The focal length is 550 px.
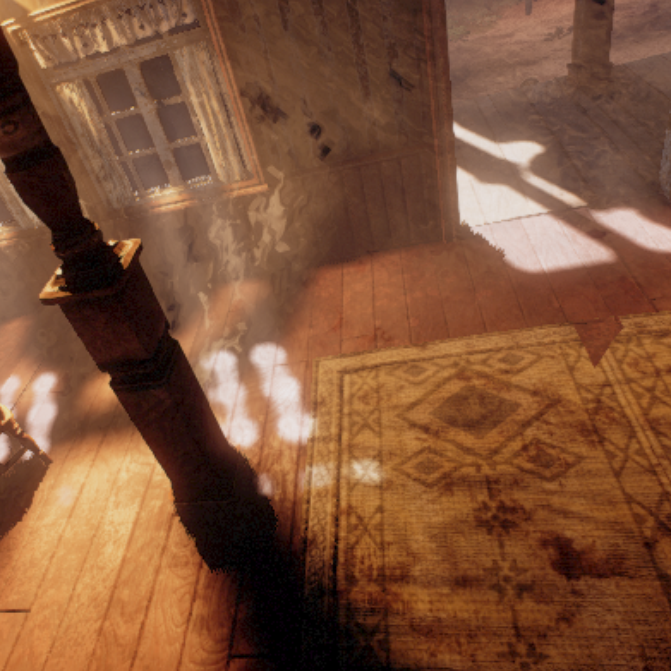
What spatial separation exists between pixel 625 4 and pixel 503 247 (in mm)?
10166

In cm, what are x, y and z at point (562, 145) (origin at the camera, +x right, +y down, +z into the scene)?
(212, -183, 566)

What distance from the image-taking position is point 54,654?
2653mm

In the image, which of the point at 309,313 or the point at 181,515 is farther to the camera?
the point at 309,313

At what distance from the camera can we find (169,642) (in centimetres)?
262

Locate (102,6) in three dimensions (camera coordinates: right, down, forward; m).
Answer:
(-1.63, -2.29, 3.62)

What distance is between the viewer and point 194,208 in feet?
15.2

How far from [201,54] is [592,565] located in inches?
153

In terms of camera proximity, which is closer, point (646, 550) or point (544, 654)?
point (544, 654)

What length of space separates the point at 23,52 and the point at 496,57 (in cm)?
964

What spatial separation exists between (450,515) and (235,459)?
1.20 meters

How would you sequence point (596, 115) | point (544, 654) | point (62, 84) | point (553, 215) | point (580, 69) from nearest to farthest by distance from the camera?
point (544, 654) → point (62, 84) → point (553, 215) → point (596, 115) → point (580, 69)

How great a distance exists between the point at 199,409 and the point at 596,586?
6.41 ft

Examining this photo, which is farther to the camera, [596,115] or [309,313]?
[596,115]

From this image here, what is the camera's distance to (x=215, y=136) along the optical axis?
4.23 meters

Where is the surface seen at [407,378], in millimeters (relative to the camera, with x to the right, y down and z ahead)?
(440, 279, 3667)

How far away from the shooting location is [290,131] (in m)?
4.27

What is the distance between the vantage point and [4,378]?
15.1 feet

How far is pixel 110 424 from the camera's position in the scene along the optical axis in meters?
3.87

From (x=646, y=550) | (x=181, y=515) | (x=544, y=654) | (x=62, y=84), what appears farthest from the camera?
(x=62, y=84)

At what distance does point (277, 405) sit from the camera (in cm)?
372

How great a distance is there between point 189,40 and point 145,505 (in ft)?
10.5

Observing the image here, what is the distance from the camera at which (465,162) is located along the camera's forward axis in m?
5.83
